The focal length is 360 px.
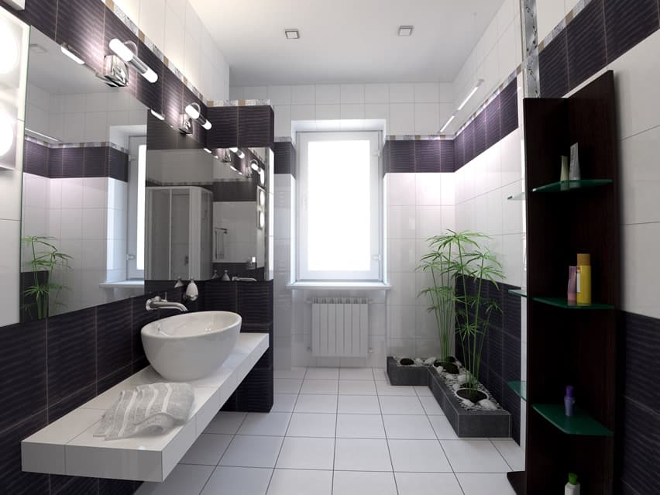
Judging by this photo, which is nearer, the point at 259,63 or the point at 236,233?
the point at 236,233

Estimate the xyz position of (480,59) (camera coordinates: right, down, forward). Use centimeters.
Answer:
(120, -149, 282)

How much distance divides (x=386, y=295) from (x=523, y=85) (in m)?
2.10

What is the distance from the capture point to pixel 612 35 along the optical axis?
1350 mm

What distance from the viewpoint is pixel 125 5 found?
5.66ft

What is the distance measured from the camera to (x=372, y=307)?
3.62m

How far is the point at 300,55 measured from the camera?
120 inches

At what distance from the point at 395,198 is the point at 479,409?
6.46 feet

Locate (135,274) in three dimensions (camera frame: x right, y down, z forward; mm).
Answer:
(-948, 132, 1733)

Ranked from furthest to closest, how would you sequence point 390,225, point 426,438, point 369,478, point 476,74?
point 390,225 → point 476,74 → point 426,438 → point 369,478

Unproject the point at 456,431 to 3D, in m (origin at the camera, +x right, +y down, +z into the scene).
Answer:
(0.83, 1.20, 2.32)

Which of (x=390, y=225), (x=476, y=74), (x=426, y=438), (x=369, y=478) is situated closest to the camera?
(x=369, y=478)

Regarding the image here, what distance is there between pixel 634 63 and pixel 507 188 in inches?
44.5

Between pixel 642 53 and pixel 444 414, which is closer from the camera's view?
pixel 642 53

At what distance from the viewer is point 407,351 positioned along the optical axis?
3488 millimetres

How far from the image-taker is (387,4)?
2.42 meters

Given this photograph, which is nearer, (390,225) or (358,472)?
(358,472)

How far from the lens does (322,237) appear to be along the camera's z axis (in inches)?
150

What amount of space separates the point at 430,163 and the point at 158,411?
3121 millimetres

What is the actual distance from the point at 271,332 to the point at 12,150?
6.36 ft

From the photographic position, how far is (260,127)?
264 cm

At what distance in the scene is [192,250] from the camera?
2.29 meters

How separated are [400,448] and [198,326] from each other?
4.63ft
